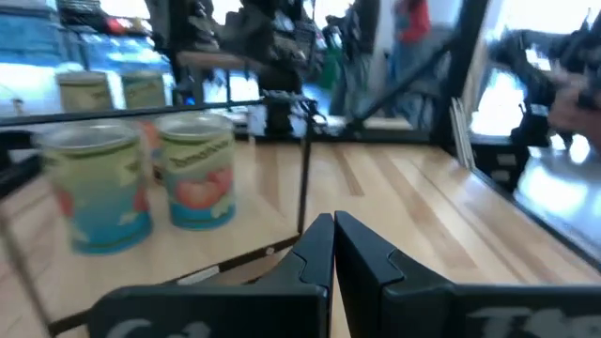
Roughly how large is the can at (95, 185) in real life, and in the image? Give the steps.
True span ~ 11.1 cm
Edges: (85, 122), (107, 253)
Span in pixels = sqrt((107 - 85)**2 + (253 - 122)**2) = 133 px
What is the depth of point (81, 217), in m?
0.231
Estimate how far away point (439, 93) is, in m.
0.641
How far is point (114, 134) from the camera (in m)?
0.245
